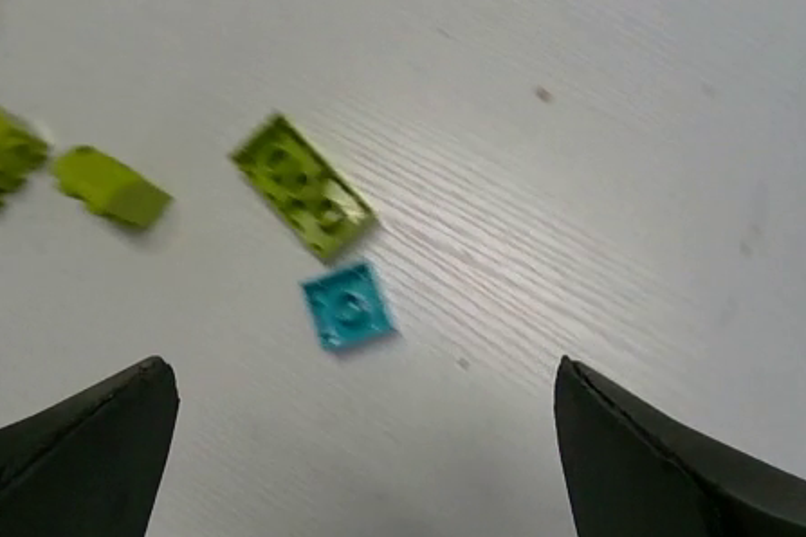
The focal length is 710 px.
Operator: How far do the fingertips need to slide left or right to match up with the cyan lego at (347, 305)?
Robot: I'd say 1.5 centimetres to the left.
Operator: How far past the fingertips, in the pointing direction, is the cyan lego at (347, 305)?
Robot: About 11.5 centimetres, forward only.
